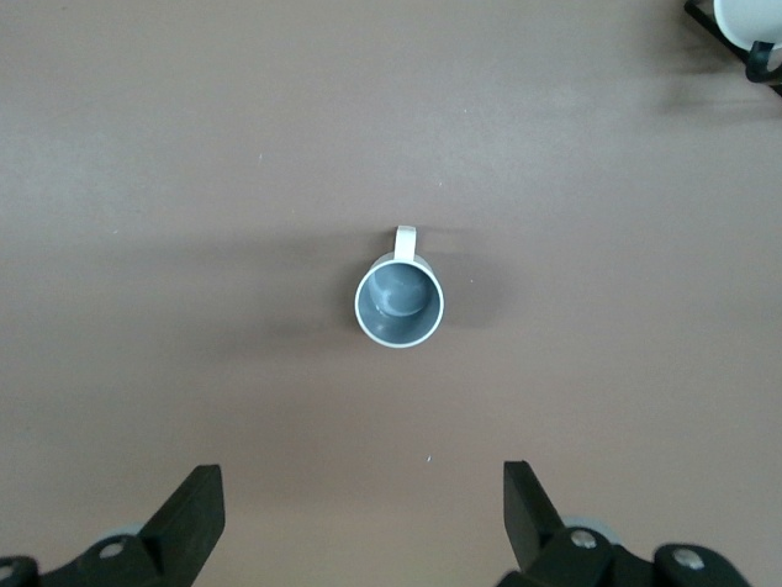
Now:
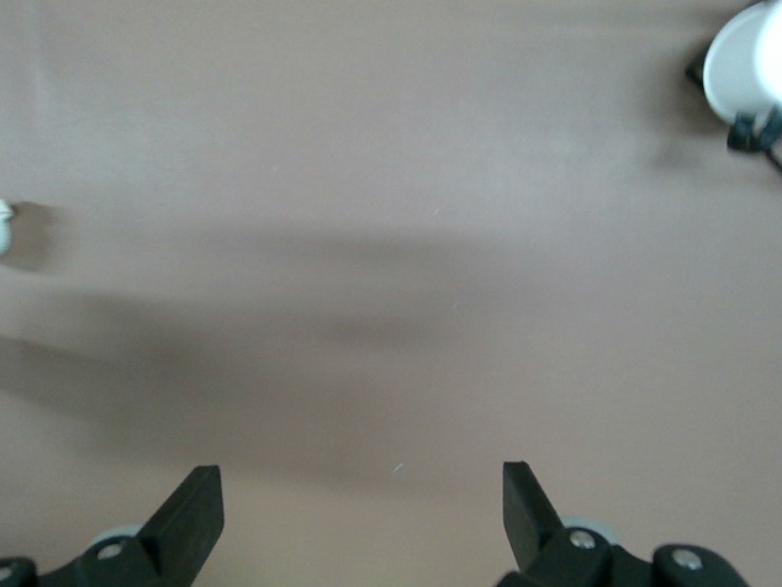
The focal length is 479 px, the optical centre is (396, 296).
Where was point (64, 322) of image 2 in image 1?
[43, 354]
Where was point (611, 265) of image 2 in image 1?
[627, 220]
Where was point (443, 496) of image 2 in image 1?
[478, 481]
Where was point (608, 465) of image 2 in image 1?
[643, 425]
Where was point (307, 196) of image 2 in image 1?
[299, 183]
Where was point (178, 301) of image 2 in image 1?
[169, 314]
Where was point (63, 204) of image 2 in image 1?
[24, 223]
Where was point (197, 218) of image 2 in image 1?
[180, 222]
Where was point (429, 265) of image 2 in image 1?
[439, 242]
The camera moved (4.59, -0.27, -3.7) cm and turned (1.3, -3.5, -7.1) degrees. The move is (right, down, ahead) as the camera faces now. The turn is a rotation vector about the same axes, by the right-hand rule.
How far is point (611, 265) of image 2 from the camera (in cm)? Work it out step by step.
In image 1: (627, 220)
Lens distortion: small
Without the rotation = (627, 220) rotated by (-1.3, 3.5, 7.1) degrees = (671, 261)
Disparity in x = 671 - 611 = 60 px
Pixels from centre = 671 - 396 = 275 px
Depth = (focal length * move right - pixels from centre * move ahead) / disparity = (479 * 4.59 - 275 * (-3.7)) / 60 = (2198.61 - (-1017.5)) / 60 = 3216.11 / 60 = 53.6 cm
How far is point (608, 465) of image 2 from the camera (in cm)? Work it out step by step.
In image 1: (643, 425)
Lens distortion: small
Without the rotation = (643, 425) rotated by (-1.3, 3.5, 7.1) degrees = (664, 474)
Disparity in x = 664 - 608 = 56 px
Pixels from centre = 664 - 396 = 268 px
Depth = (focal length * move right - pixels from centre * move ahead) / disparity = (479 * 4.59 - 268 * (-3.7)) / 56 = (2198.61 - (-991.6)) / 56 = 3190.21 / 56 = 57.0 cm
